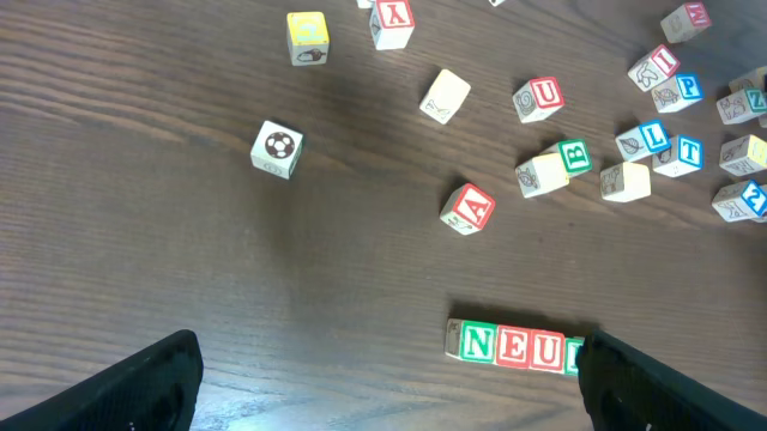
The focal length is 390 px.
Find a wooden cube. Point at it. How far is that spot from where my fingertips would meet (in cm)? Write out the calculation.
Where the fingertips would meet: at (382, 353), depth ≈ 9.5 cm
Wooden cube: at (653, 70), depth ≈ 40.9 cm
Forward = object depth - fingertip depth = 40.9 - 9.5 = 31.4 cm
Right of the fingertips ≈ 28.5 cm
Down from the fingertips ≈ -18.9 cm
Total distance = sqrt(forward^2 + right^2 + down^2) = sqrt(31.4^2 + 28.5^2 + (-18.9)^2) = 46.4 cm
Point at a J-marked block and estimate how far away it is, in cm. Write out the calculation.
Location: (470, 205)
Edges: (455, 229), (481, 191)
Span in pixels = sqrt((481 - 455)^2 + (229 - 191)^2) = 46 px
Actual span ≈ 3.8 cm
Depth = focal length * actual span / span in pixels = 390 * 3.8 / 46 = 32.2 cm
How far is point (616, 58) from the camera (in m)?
0.43
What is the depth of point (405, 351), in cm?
31.1
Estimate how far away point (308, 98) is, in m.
0.34
